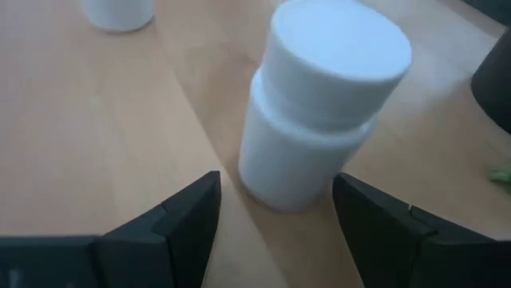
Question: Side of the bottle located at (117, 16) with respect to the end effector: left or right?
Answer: left

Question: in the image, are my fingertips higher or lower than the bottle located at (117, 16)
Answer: lower

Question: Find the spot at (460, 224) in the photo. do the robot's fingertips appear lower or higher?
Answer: higher

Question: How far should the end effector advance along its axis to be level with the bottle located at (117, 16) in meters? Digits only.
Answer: 0.078

